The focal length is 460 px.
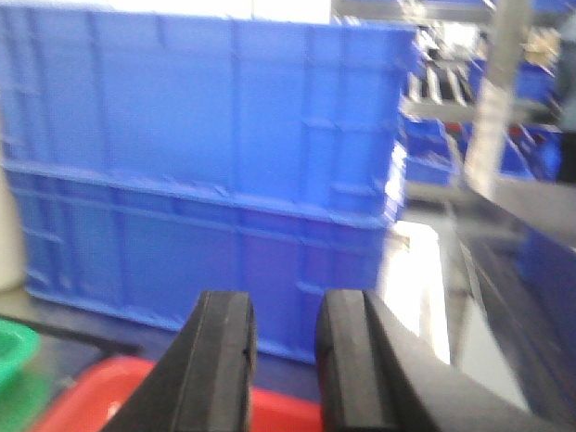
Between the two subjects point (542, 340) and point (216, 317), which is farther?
point (542, 340)

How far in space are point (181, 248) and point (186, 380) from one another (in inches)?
15.73

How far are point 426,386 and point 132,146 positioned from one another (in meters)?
0.417

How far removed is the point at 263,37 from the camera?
36.9 cm

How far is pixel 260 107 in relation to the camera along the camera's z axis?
392mm

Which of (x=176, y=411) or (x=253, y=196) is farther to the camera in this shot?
(x=253, y=196)

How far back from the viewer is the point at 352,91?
1.206ft

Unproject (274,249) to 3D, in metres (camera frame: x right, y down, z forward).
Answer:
(-0.014, 0.032, 0.436)

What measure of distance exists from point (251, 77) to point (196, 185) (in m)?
0.119

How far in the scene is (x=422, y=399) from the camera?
0.069 metres

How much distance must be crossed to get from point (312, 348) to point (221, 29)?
30.9cm

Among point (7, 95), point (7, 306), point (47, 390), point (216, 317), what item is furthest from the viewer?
point (7, 306)

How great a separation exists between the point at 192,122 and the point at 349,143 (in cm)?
14.4

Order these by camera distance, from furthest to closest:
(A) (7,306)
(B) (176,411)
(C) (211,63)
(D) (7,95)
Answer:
(A) (7,306) > (D) (7,95) > (C) (211,63) > (B) (176,411)

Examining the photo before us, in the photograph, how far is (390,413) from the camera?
3.03 inches

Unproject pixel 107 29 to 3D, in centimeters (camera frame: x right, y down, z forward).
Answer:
(-16.0, -16.5, 40.1)

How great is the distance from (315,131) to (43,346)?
0.352 metres

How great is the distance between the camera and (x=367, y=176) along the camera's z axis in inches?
15.38

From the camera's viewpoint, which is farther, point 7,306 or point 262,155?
point 7,306

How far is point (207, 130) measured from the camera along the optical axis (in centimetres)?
41.3

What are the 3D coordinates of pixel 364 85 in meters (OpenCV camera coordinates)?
(0.060, -0.104, 0.363)

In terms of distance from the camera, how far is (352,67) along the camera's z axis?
360mm

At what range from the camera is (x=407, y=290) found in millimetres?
600
